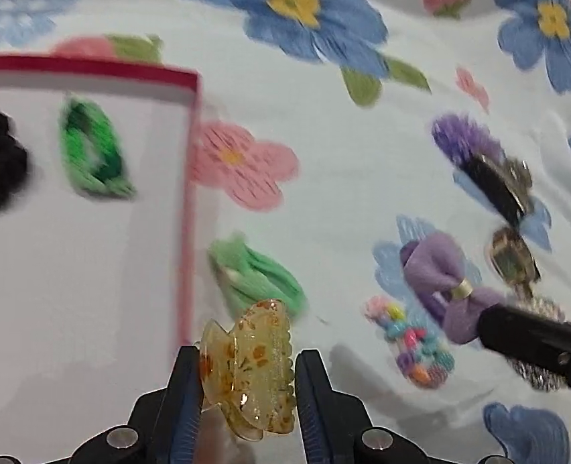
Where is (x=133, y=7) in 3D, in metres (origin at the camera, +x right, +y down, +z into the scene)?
(-0.136, -0.213, 0.327)

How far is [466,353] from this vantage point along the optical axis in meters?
0.249

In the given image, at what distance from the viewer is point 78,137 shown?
0.228m

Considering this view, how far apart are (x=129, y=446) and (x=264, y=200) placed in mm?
202

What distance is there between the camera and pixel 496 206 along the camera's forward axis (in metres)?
0.386

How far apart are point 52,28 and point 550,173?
71.7 centimetres

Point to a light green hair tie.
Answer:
[258, 277]

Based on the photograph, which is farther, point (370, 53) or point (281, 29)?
point (370, 53)

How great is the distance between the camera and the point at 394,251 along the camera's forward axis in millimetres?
278

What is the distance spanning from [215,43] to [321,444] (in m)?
0.347

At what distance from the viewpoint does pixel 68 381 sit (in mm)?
151

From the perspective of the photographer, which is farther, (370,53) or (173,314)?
(370,53)

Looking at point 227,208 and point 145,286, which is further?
point 227,208

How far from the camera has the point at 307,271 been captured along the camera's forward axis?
0.238m

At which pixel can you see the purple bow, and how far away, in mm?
(441, 277), 158 mm

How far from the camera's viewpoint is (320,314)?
0.729ft

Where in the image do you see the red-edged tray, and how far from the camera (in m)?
(193, 190), 0.224 m

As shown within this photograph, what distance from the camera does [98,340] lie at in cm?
16.8

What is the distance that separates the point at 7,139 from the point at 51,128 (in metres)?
0.038

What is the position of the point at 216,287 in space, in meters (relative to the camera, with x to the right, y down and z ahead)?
(-0.035, 0.028, 0.207)
